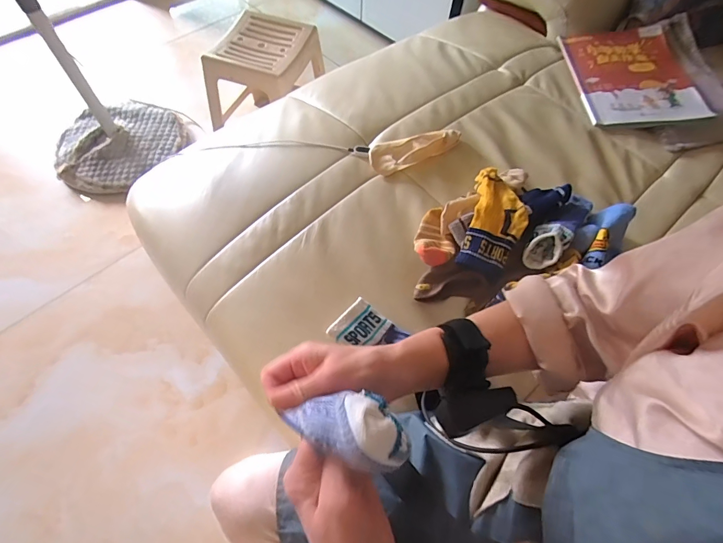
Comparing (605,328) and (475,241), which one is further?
(475,241)

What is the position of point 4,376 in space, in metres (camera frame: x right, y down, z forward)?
(-0.796, 0.235, 0.863)

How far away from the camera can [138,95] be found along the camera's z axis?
4.282 ft

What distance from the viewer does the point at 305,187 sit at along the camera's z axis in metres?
0.609

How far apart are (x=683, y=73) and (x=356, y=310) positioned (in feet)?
2.615

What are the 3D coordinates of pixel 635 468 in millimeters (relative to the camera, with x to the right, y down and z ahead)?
(159, 114, 225)

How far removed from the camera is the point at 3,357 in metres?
0.883

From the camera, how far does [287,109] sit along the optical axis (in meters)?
0.731

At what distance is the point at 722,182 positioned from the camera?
66.3 centimetres

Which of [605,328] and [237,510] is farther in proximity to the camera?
[237,510]

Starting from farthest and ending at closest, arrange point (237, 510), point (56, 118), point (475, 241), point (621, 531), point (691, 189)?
point (56, 118)
point (691, 189)
point (475, 241)
point (237, 510)
point (621, 531)

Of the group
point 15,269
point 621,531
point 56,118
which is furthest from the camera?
point 56,118

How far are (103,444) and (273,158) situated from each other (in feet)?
2.268

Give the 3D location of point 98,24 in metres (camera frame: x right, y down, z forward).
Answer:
(-0.903, -0.847, 1.328)

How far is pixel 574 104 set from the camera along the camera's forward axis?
0.735 metres

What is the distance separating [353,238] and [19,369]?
2.820 feet

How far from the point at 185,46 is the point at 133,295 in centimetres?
95.4

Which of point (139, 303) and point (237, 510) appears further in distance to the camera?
point (139, 303)

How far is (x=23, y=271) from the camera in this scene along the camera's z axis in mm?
970

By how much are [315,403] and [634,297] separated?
9.96 inches

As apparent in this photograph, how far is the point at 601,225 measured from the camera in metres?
0.544

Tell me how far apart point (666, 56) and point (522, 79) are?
28.8 centimetres

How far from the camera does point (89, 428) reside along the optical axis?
825mm
